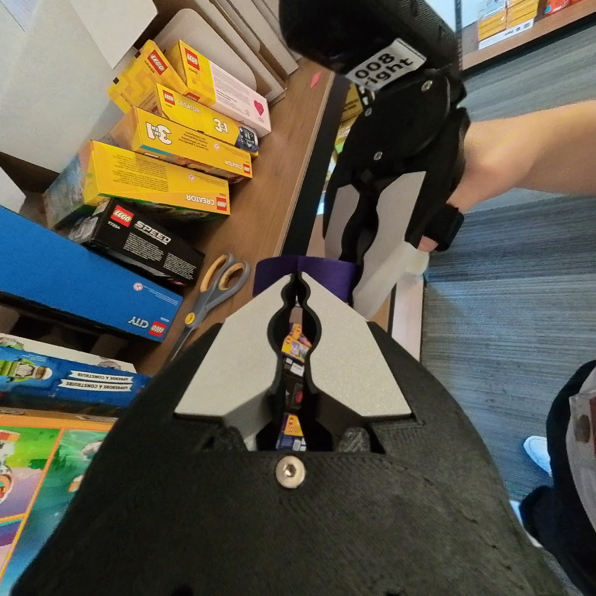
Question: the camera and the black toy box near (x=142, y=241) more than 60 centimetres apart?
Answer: No

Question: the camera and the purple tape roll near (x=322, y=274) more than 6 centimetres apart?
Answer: Yes

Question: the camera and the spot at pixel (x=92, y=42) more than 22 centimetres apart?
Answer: Yes

